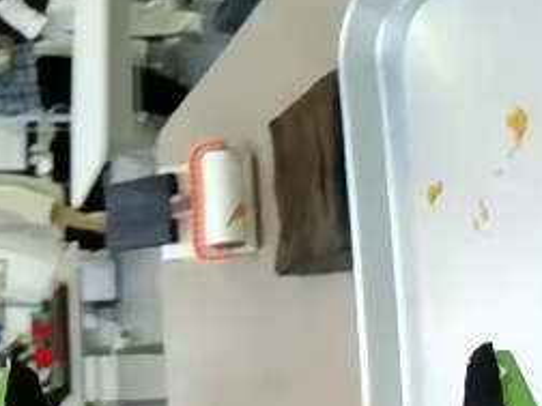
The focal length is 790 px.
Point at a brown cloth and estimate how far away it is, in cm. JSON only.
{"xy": [306, 132], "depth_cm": 71.7}
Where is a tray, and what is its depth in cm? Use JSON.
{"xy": [517, 203], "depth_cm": 43.8}
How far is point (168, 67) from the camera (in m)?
4.829
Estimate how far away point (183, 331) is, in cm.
116.5
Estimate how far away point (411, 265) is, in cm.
54.3
